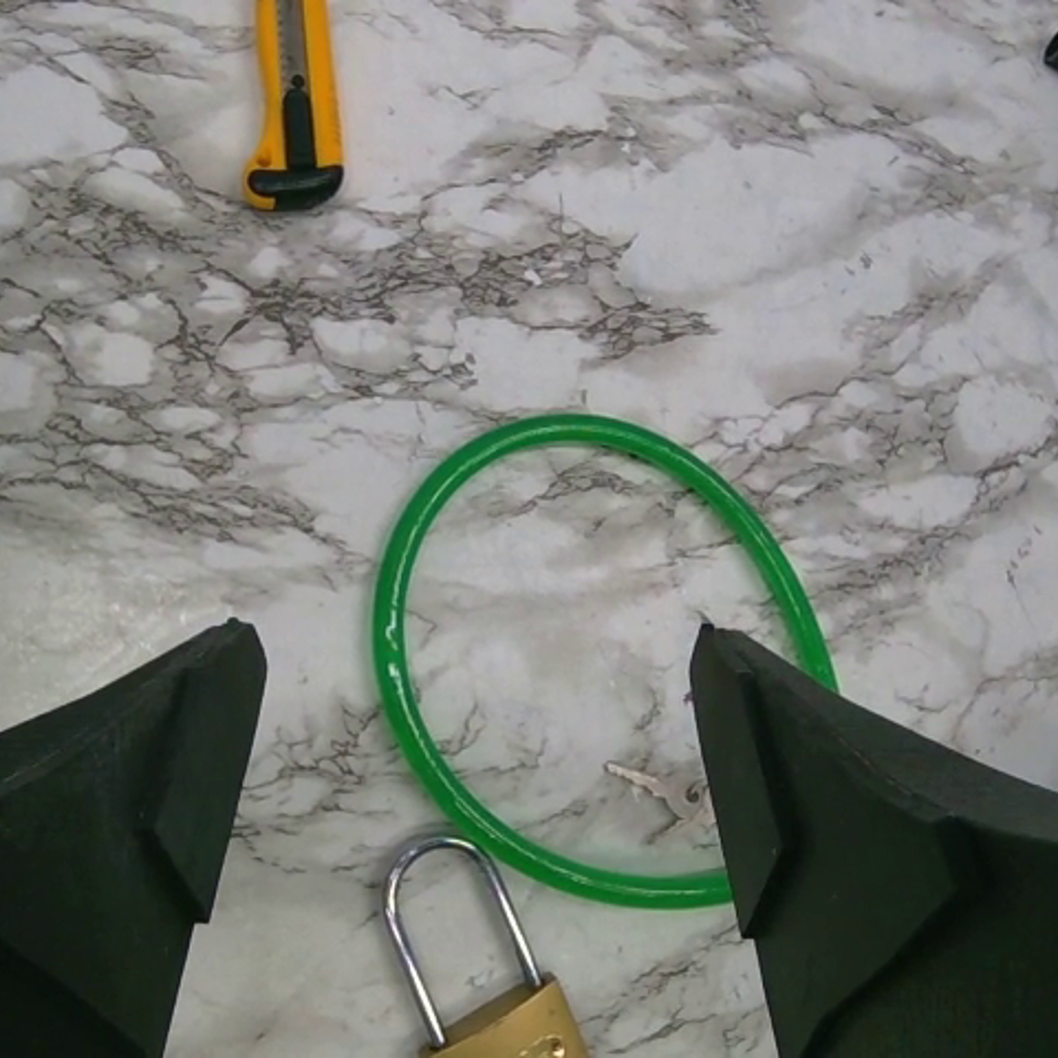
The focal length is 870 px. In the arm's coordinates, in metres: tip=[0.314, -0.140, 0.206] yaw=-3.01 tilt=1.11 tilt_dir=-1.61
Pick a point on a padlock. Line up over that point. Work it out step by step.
Padlock: at (530, 1023)
Going straight down, the gripper lands at: (338, 688)
Gap right in the image ≈ 0.074 m
Gap up in the image ≈ -0.123 m
Image right, in the arm's axes = (cos(yaw), sin(yaw)) = (cos(-3.01), sin(-3.01)) = (-0.991, -0.131)
Image up, in the arm's axes = (-sin(yaw), cos(yaw)) = (0.131, -0.991)
Move = gap right × image right + gap up × image up = 0.074 × (-0.991, -0.131) + (-0.123) × (0.131, -0.991) = (-0.089, 0.112) m
Goal = tip + move = (0.314, -0.140) + (-0.089, 0.112) = (0.225, -0.028) m
Distance to move = √((-0.089)² + 0.112²) = 0.143 m
Lined up already (within 0.02 m)? 0.143 ≥ 0.02, so no
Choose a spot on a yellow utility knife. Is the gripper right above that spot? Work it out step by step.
Yellow utility knife: at (294, 170)
Going straight down, the gripper lands at: (338, 688)
Gap right in the image ≈ -0.028 m
Gap up in the image ≈ 0.198 m
Image right, in the arm's axes = (cos(yaw), sin(yaw)) = (cos(-3.01), sin(-3.01)) = (-0.991, -0.131)
Image up, in the arm's axes = (-sin(yaw), cos(yaw)) = (0.131, -0.991)
Move = gap right × image right + gap up × image up = -0.028 × (-0.991, -0.131) + 0.198 × (0.131, -0.991) = (0.054, -0.193) m
Goal = tip + move = (0.314, -0.140) + (0.054, -0.193) = (0.368, -0.333) m
Distance to move = √(0.054² + (-0.193)²) = 0.200 m
Lined up (within 0.02 m)? 0.200 ≥ 0.02, so no
